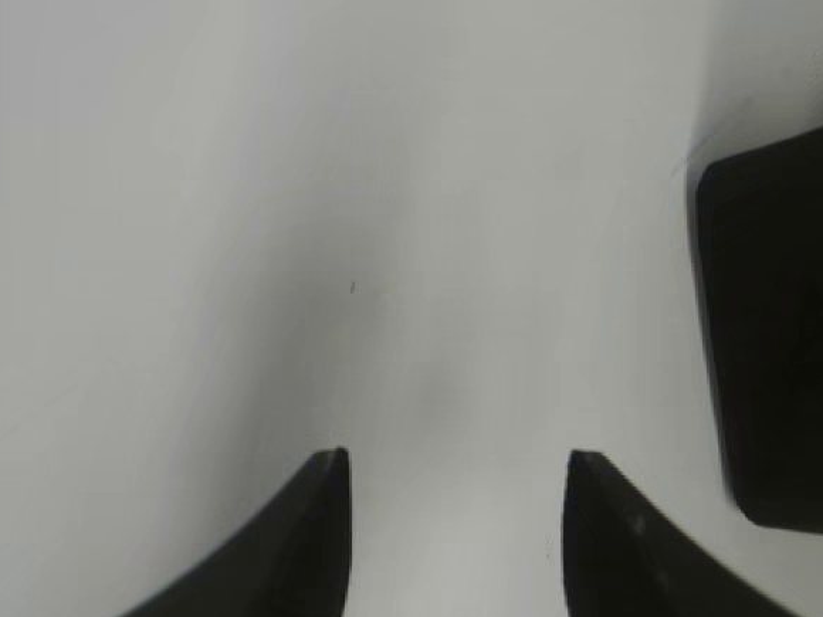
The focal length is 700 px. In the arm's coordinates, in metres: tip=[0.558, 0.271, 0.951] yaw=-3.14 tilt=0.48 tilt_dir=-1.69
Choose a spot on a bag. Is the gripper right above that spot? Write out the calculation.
Bag: at (802, 325)
Where the gripper would land: (421, 434)
Offset right in the image ≈ 0.126 m
Offset up in the image ≈ 0.042 m
Image right, in the arm's axes = (cos(yaw), sin(yaw)) = (cos(-3.14), sin(-3.14)) = (-1.000, -0.002)
Image up, in the arm's axes = (-sin(yaw), cos(yaw)) = (0.002, -1.000)
Move = offset right · image right + offset up · image up = 0.126 · (-1.000, -0.002) + 0.042 · (0.002, -1.000) = (-0.126, -0.042) m
New position = tip + move = (0.558, 0.271) + (-0.126, -0.042) = (0.432, 0.229) m
Length of the move = √((-0.126)² + (-0.042)²) = 0.133 m
Lined up (within 0.02 m)? 0.133 ≥ 0.02, so no
